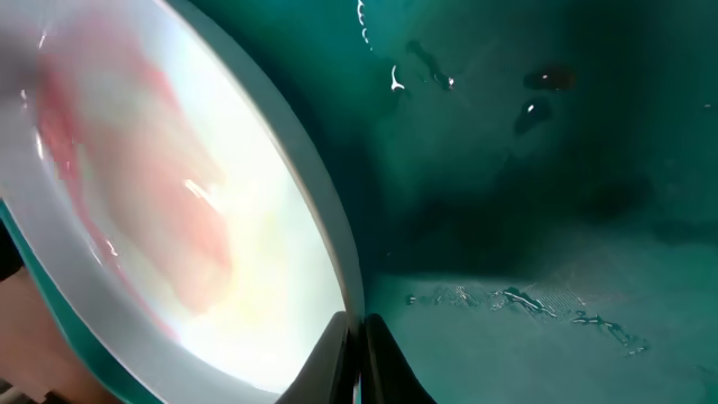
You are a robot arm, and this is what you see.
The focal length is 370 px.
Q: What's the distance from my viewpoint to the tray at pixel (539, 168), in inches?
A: 3.3 inches
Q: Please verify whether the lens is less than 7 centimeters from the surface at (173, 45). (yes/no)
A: no
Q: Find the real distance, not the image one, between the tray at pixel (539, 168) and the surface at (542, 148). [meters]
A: 0.005 meters
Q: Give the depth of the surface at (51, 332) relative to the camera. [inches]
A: 11.3 inches
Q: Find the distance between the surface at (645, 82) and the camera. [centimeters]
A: 6.9 centimeters
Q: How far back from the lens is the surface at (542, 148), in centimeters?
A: 8.1 centimeters
